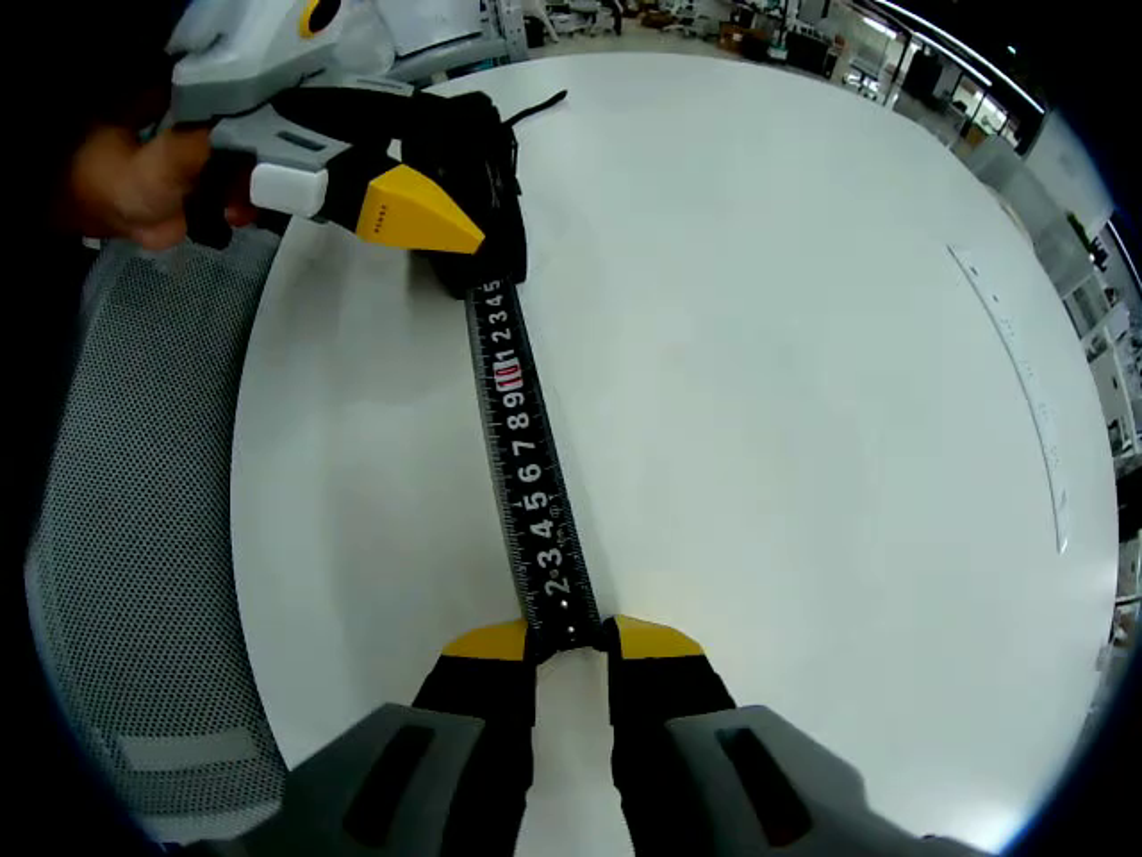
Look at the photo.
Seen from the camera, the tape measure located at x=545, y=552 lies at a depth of 11.8 centimetres.
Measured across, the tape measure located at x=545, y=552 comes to 2.2 centimetres.
